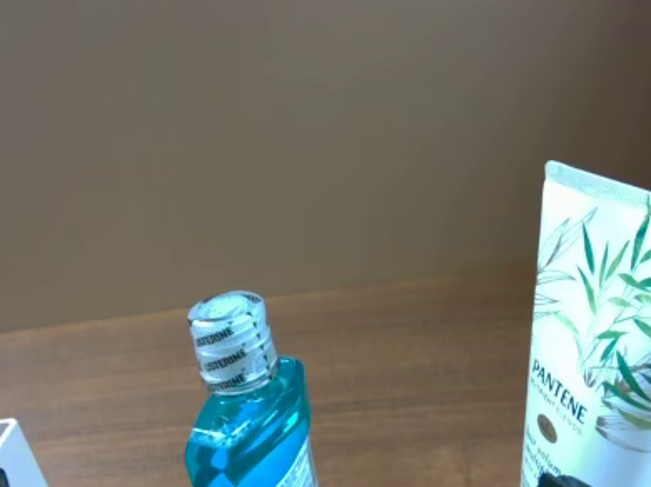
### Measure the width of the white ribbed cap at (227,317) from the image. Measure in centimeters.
Roughly 2.9 cm

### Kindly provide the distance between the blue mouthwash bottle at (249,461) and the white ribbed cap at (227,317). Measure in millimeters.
Roughly 57 mm

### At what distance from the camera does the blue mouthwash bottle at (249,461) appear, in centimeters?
Roughly 21.0 cm

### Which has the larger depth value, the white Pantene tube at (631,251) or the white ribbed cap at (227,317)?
The white ribbed cap

